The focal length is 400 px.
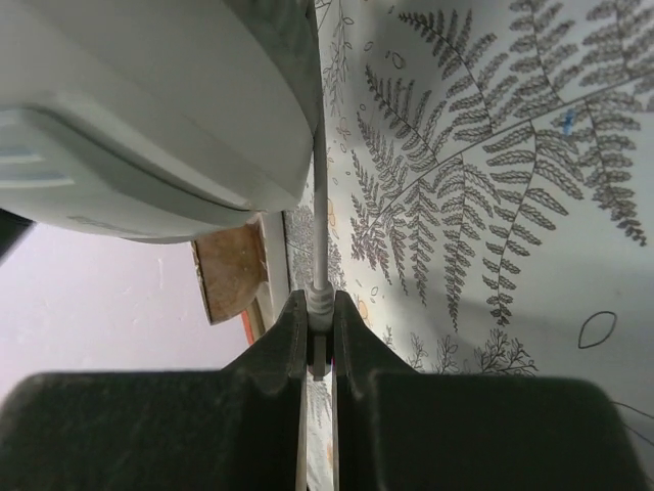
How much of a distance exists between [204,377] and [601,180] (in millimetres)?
80

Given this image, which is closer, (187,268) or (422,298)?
(422,298)

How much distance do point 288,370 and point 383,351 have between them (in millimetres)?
24

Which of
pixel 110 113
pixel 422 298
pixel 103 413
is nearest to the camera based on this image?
pixel 103 413

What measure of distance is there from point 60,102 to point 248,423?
0.060m

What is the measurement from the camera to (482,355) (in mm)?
121

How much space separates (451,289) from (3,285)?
806 mm

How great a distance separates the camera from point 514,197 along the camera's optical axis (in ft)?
0.320

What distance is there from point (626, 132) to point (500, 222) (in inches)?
1.46

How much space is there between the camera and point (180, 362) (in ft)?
2.540

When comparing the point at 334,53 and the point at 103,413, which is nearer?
the point at 103,413

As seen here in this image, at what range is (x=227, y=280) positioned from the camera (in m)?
0.376

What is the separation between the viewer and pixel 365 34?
0.150 metres

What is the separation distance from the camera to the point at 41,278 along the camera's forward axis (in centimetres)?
69.3

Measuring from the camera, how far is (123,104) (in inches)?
2.65

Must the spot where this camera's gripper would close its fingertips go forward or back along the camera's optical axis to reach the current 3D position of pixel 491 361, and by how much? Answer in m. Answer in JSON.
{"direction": "back", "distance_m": 0.032}

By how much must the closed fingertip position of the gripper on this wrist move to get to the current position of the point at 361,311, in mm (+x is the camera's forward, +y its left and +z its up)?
(59, -19, -13)

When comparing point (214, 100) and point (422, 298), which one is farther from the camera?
point (422, 298)

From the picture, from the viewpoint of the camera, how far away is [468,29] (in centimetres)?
10.1

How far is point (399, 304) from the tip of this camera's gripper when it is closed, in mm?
36

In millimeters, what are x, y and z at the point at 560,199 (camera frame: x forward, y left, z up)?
(86, -50, 11)

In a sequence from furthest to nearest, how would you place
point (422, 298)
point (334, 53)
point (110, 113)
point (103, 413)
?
point (334, 53) → point (422, 298) → point (110, 113) → point (103, 413)

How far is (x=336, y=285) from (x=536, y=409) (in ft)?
0.680

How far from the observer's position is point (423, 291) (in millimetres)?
146

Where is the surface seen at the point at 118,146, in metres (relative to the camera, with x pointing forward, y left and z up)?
(0.075, 0.039, 0.019)

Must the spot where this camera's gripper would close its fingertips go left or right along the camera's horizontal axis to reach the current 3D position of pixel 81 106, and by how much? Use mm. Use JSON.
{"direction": "left", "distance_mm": 39}

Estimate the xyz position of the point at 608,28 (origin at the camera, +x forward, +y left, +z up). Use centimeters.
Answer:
(7.0, -5.0, 3.9)
